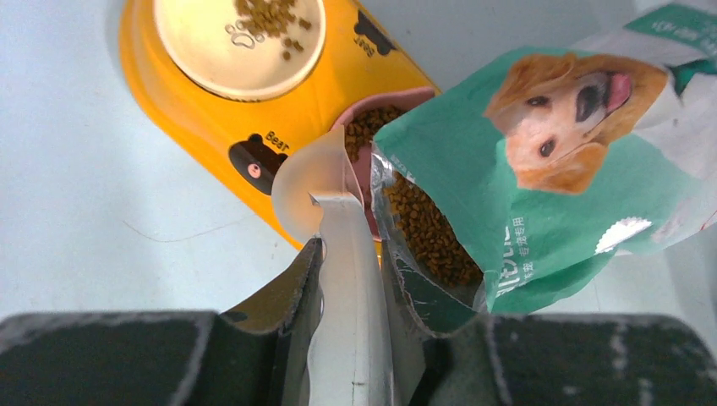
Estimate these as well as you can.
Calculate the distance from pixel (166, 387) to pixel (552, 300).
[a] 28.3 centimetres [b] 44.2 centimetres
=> [a]
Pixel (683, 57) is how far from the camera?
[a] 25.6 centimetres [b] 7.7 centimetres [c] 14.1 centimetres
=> [a]
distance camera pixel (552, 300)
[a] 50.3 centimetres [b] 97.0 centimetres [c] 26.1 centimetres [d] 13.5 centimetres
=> [c]
